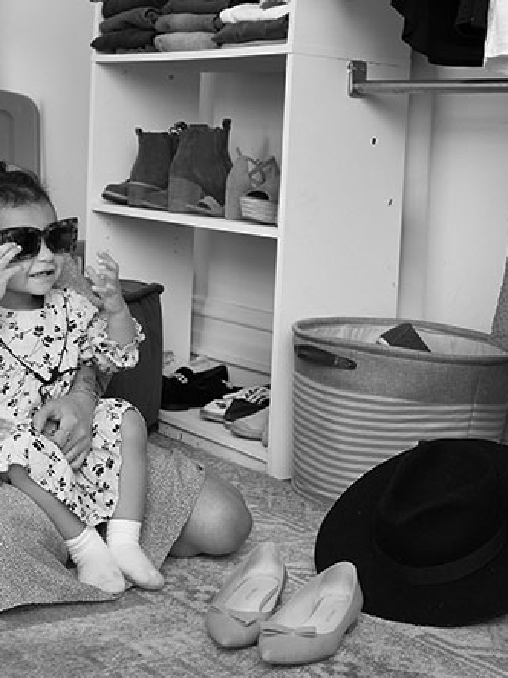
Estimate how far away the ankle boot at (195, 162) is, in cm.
289.6
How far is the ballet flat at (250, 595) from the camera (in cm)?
179.5
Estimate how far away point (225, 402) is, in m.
2.93
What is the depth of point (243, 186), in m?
2.76
